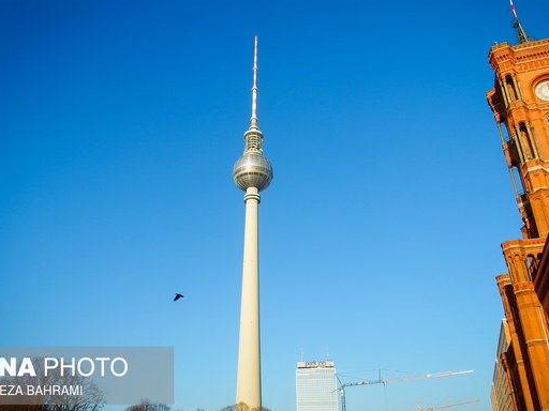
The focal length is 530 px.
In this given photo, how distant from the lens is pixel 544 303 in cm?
4647

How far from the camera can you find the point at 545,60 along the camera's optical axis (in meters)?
59.8

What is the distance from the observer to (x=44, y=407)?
197 ft

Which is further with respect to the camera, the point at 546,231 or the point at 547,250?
the point at 546,231

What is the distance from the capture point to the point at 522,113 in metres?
57.3

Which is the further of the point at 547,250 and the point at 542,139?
the point at 542,139

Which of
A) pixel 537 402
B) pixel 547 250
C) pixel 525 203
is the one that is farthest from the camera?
pixel 525 203

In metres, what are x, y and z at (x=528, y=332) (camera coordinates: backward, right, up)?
(-46.55, 22.53, -11.30)

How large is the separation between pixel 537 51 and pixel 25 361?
64050 mm

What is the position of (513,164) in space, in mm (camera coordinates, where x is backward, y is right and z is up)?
(-63816, 28864, 4975)

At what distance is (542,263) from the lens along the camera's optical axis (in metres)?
43.6

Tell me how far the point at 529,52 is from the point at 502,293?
27867 mm

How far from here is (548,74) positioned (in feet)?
196

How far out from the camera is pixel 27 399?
184ft

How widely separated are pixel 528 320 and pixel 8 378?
57.2 meters

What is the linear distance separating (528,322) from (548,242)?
10.7m

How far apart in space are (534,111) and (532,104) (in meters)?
1.01

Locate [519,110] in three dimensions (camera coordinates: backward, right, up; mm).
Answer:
(-57563, 26685, 10316)

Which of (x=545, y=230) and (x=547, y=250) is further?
(x=545, y=230)

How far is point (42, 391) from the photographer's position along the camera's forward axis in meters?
58.5

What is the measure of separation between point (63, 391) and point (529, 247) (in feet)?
172

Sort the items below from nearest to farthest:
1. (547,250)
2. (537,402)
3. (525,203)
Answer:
(547,250) → (537,402) → (525,203)

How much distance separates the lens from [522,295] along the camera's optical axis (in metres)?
48.1
